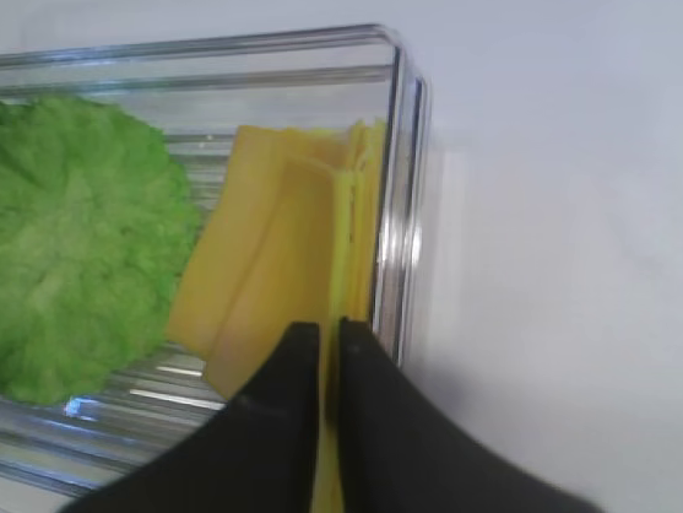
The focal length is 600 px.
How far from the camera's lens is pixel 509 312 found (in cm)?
20.2

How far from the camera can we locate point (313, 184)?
0.175 meters

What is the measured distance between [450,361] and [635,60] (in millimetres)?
116

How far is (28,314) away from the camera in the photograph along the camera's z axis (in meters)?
0.226

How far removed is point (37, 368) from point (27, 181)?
72mm

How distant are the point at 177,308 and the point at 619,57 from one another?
171 millimetres

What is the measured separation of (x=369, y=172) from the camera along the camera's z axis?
0.143 meters

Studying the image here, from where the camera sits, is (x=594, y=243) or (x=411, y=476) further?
(x=594, y=243)

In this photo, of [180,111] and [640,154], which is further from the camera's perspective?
[180,111]

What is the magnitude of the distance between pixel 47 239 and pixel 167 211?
0.050m

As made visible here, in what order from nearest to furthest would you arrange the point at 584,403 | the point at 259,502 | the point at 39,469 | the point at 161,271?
1. the point at 259,502
2. the point at 584,403
3. the point at 161,271
4. the point at 39,469

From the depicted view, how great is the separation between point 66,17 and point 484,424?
0.268m

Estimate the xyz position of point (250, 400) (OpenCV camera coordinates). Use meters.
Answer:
(-0.013, 0.020, 0.085)

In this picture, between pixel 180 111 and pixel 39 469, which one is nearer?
pixel 180 111

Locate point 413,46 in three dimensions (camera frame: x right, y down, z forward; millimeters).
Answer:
(27, -79, 225)

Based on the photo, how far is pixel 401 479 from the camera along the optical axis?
6.3 centimetres

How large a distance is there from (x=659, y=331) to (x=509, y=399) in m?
0.050

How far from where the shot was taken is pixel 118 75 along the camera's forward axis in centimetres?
22.1

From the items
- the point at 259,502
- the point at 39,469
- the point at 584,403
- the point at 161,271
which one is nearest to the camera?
the point at 259,502

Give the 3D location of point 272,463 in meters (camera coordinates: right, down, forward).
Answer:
(-0.008, 0.023, 0.068)

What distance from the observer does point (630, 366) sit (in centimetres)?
18.8

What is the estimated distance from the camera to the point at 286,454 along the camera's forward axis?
0.231 ft

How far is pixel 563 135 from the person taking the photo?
7.95 inches
